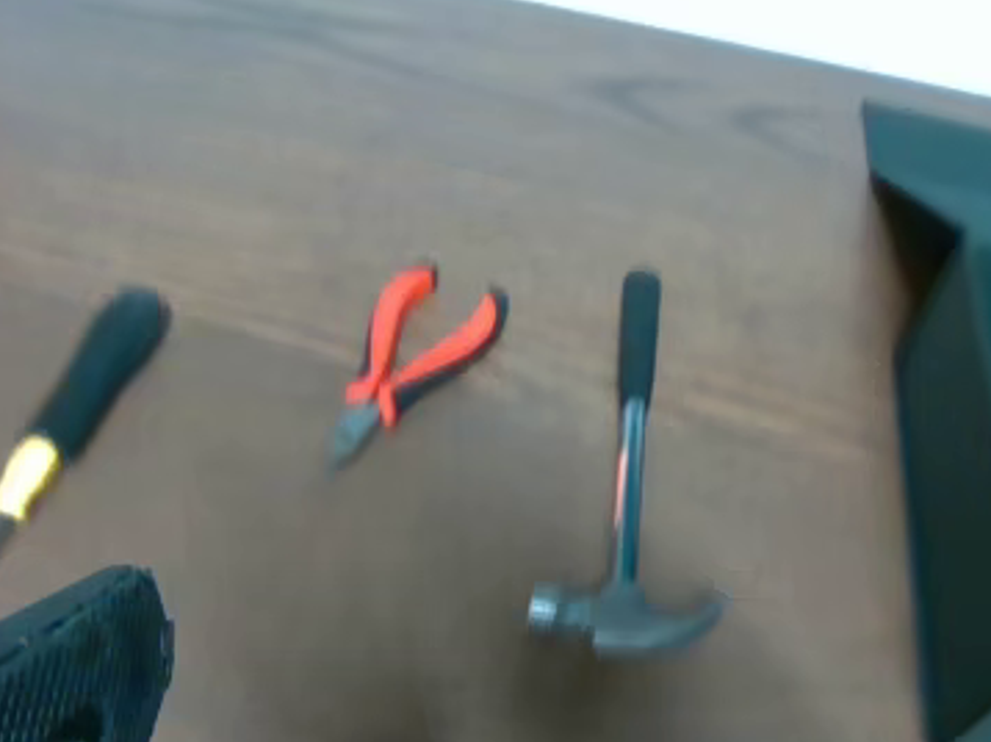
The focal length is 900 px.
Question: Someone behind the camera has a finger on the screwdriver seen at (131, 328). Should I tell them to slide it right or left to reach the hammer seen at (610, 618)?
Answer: right

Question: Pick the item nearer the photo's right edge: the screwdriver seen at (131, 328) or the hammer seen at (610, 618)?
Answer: the hammer

